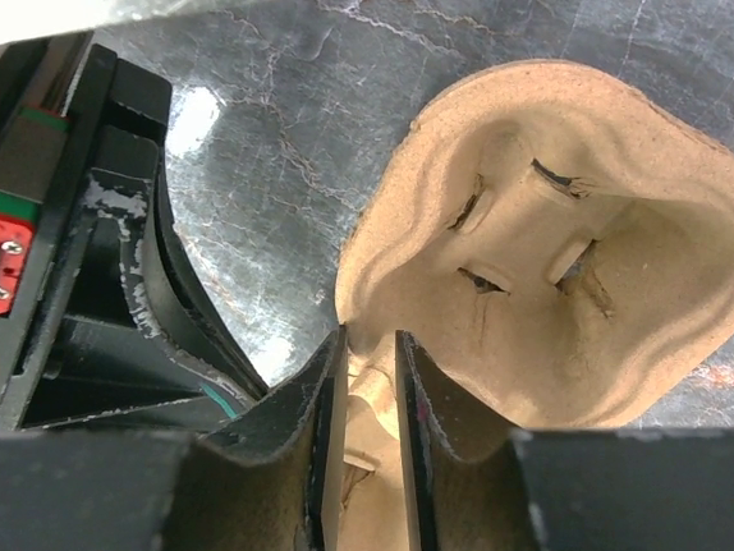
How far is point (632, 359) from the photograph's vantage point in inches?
5.58

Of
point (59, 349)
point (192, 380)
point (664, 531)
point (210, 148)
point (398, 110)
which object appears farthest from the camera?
point (210, 148)

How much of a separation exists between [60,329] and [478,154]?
0.12m

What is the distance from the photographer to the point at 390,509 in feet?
0.74

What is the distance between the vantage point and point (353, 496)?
225 mm

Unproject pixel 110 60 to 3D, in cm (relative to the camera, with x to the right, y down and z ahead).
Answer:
(-5.3, -4.4, 10.3)

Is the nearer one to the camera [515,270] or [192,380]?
[192,380]

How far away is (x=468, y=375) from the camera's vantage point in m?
0.16

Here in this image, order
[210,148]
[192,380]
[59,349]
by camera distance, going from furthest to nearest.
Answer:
[210,148] → [192,380] → [59,349]

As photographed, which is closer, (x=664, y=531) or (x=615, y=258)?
(x=664, y=531)

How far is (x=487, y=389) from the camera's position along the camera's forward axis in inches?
6.24

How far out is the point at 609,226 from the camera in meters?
0.16

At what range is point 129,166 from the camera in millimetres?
87

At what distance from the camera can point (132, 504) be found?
0.03 metres

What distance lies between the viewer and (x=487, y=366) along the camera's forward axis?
0.16 metres

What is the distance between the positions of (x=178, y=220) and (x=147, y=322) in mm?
119

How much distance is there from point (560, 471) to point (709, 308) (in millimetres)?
119

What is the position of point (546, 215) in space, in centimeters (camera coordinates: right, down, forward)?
(5.9, -2.0, 16.1)

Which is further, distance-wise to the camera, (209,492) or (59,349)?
(59,349)

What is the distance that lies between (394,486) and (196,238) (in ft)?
0.47

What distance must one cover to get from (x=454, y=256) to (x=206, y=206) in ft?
0.34

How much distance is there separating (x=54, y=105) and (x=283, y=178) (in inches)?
4.25

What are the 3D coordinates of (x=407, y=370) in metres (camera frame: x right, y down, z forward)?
(0.010, 0.023, 0.123)
